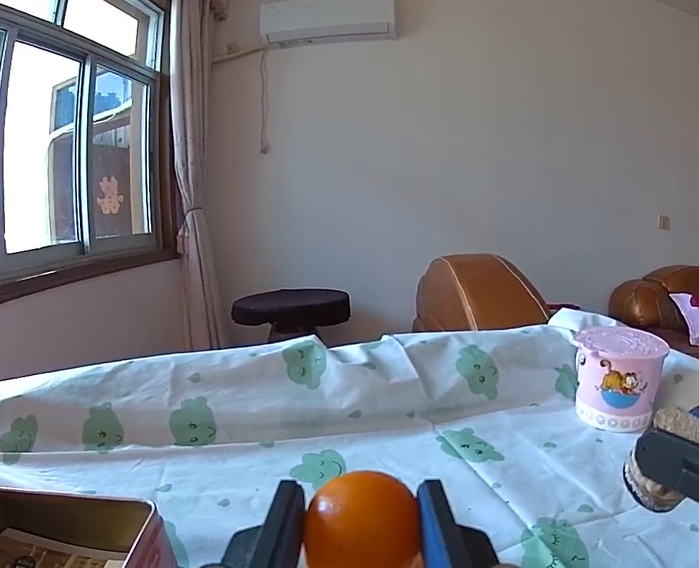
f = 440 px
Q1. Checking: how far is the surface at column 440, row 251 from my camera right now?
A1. Depth: 251.7 cm.

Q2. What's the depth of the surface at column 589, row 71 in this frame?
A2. 227.6 cm or so.

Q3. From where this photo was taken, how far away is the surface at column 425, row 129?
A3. It's about 244.5 cm away.

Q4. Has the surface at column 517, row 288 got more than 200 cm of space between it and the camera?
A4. No.

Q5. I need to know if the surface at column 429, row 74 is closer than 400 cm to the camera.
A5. Yes.

